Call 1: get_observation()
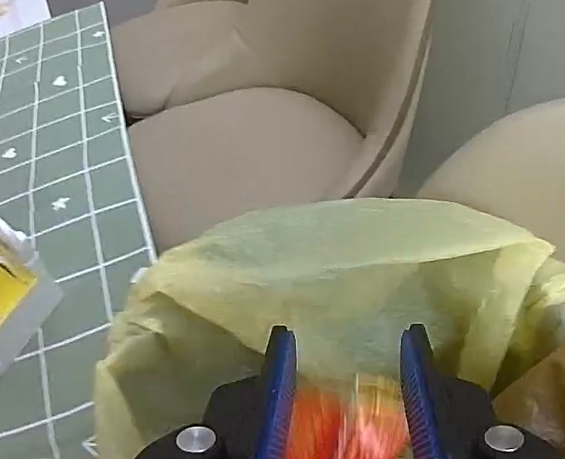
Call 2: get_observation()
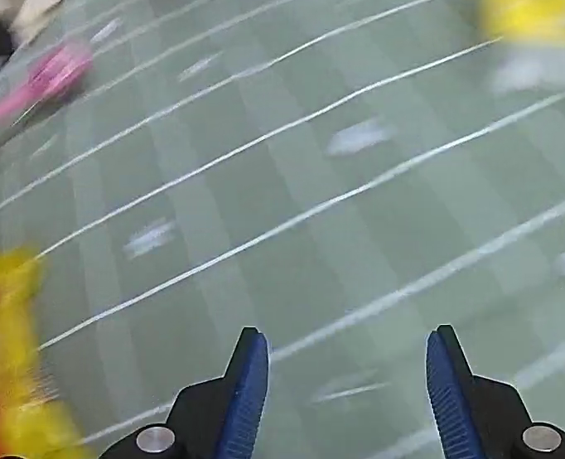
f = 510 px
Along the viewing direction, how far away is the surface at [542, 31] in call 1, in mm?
676mm

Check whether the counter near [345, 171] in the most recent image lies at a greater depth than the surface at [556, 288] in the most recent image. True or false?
True

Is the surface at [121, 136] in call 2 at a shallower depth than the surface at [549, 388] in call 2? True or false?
False

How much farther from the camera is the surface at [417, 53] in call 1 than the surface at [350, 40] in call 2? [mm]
413mm

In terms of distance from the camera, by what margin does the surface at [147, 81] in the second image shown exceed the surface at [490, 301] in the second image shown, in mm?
112mm

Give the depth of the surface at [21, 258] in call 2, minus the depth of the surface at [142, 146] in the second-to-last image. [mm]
-722mm

